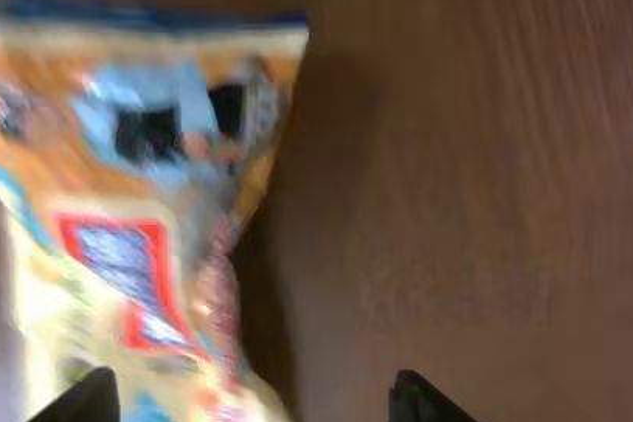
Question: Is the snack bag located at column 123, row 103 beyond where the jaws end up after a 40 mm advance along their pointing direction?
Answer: Yes

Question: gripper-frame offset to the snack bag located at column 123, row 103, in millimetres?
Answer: Move the gripper 42 mm left, 35 mm up and 90 mm forward.

